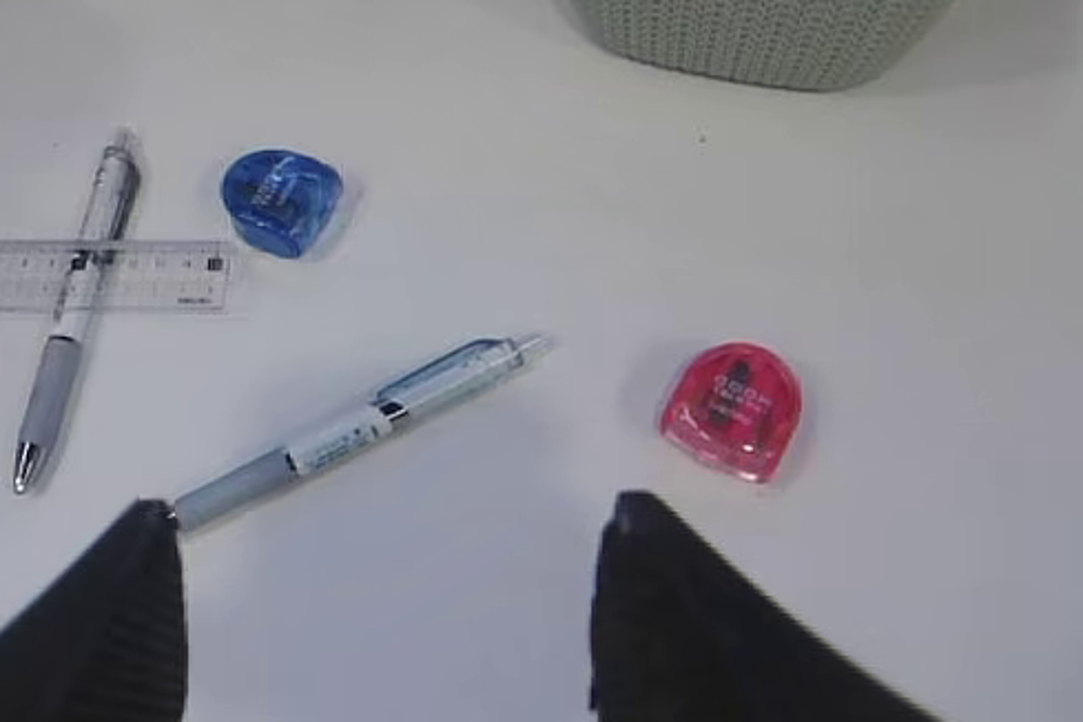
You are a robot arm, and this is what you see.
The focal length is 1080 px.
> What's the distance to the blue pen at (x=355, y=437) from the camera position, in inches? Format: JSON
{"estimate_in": 13.8}
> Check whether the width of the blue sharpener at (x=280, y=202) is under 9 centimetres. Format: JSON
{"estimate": true}
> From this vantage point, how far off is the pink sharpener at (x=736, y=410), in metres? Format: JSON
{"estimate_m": 0.333}
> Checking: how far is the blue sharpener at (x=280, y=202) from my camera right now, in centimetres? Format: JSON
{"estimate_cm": 38.8}
